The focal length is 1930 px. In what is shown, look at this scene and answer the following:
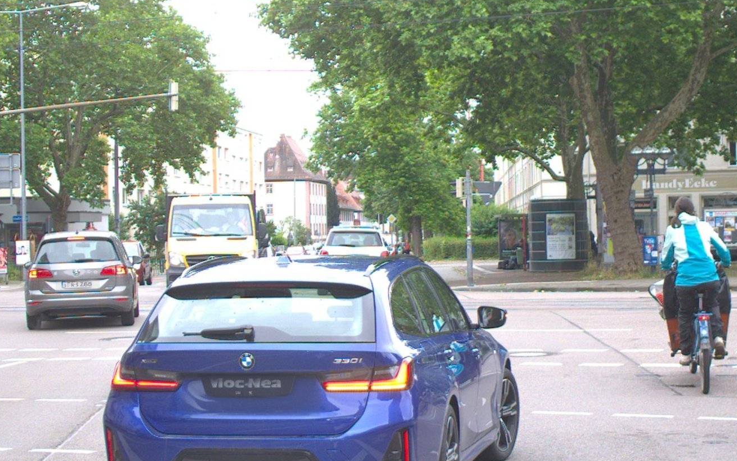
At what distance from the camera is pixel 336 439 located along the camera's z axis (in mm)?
9474

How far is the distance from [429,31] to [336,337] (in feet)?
146

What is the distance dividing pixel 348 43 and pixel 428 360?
48.1 meters

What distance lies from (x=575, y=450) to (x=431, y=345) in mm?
4664

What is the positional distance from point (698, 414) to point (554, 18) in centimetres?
3694

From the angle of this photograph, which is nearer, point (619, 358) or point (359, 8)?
point (619, 358)

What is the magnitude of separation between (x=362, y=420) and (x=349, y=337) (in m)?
0.41

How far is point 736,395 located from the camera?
17745 mm

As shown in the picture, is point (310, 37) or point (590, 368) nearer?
point (590, 368)

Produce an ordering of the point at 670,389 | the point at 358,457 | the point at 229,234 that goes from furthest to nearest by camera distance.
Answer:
the point at 229,234 → the point at 670,389 → the point at 358,457

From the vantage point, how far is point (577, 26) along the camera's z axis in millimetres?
60233

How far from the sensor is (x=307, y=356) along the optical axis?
944 centimetres

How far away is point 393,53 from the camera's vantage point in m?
68.3

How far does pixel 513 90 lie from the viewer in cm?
7561

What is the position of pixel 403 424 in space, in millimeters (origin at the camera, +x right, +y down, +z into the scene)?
(172, 947, 9476)

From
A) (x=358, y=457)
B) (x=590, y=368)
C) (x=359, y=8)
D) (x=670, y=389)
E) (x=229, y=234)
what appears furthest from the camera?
(x=359, y=8)

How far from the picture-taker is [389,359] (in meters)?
9.54

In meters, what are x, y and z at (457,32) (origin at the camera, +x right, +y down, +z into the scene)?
(2.53, -5.57, 55.00)

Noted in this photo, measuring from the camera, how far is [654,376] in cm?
1971

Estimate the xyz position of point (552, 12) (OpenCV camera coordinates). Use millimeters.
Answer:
(4977, -5833, 52333)

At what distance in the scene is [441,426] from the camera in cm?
973

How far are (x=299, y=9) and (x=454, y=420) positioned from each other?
155ft
